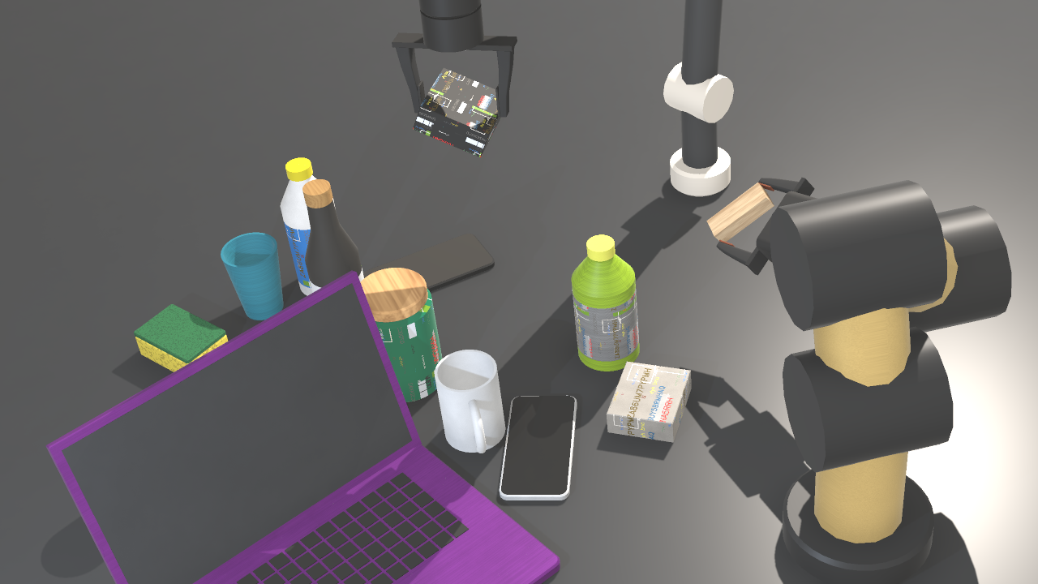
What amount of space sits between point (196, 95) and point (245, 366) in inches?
34.73

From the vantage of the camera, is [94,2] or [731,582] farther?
[94,2]

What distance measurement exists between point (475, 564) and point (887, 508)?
39.6 centimetres

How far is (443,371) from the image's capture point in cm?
158.2

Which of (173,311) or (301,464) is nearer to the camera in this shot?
(301,464)

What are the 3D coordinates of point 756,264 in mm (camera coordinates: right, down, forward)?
(250, -29, 1573)

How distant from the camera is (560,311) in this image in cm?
175.7

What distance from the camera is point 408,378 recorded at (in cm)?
163.2

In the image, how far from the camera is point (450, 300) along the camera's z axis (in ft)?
5.883

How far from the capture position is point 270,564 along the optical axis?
4.859ft

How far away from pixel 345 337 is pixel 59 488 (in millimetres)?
373

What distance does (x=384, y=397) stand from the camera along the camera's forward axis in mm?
1554

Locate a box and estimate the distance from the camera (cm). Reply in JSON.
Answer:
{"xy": [649, 401], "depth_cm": 158.4}

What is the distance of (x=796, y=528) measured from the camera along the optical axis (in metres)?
1.422

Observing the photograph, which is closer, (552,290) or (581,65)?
(552,290)

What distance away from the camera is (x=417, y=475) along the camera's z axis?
1.556 meters

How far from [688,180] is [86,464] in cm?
85.7

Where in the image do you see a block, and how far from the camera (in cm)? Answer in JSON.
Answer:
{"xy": [740, 212], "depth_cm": 161.9}

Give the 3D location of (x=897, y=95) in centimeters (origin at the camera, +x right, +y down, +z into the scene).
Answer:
(51.8, -26.9, 204.2)
